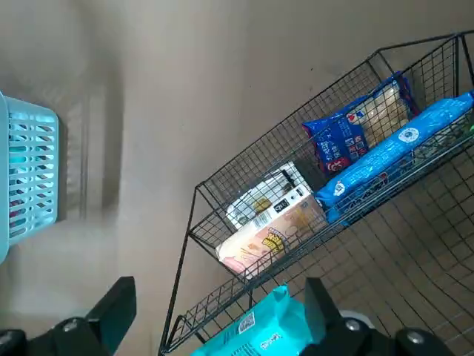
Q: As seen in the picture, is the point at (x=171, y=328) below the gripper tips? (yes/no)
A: yes
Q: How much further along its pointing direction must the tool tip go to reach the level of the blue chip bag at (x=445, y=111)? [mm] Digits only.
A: 208
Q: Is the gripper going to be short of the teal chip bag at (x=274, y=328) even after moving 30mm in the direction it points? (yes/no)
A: yes
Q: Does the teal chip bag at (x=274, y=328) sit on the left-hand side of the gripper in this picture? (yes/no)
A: no
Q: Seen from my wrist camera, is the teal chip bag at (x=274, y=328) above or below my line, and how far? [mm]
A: down: 61
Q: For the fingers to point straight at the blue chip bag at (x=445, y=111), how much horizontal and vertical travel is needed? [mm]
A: right: 261, up: 114
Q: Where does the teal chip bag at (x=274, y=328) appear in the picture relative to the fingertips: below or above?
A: below
